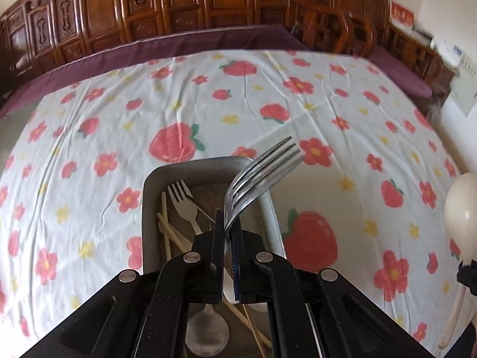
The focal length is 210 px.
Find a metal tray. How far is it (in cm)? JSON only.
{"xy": [207, 177], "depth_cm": 23.9}
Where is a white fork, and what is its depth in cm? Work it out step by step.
Position in the image: (185, 207)
Edge pixels: (169, 186), (197, 223)
Apparent size = √((197 - 169)² + (223 - 186)²) = 46 px
Physical size ≈ 5.5 cm
Depth = focal length · physical size / apparent size = 210 · 5.5 / 46 = 25.1 cm
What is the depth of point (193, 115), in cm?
33.7
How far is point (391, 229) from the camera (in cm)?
21.1
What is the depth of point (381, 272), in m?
0.180
